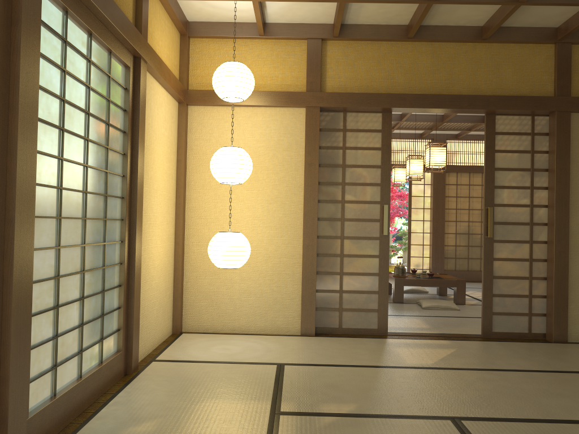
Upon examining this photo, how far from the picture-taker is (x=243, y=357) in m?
3.97

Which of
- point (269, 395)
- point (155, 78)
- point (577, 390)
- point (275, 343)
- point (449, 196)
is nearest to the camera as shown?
point (269, 395)

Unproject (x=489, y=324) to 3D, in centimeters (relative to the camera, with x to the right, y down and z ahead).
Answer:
(199, 107, 499)

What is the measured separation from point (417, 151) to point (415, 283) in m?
3.99

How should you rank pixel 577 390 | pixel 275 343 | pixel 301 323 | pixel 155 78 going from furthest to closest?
pixel 301 323 → pixel 275 343 → pixel 155 78 → pixel 577 390

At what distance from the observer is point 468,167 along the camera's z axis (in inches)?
399

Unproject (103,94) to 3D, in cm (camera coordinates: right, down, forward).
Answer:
(-113, -74, 303)

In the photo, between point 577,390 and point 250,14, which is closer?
point 577,390

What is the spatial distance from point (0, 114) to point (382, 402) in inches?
99.0

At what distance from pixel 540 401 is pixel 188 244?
10.7 feet

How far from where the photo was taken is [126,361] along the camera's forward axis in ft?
11.5

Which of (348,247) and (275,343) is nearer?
(275,343)

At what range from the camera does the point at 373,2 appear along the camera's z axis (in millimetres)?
4100

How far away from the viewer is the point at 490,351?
4359 mm

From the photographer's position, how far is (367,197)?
16.5ft

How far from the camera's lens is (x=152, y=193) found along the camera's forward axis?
408 centimetres

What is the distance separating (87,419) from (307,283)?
2552mm

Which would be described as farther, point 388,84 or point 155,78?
point 388,84

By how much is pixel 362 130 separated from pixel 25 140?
3531mm

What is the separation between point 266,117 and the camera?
4938 mm

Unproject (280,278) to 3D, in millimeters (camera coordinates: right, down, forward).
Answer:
(-91, 606, 4907)

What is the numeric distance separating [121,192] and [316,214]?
6.63 ft

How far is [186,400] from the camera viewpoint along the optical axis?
299 centimetres
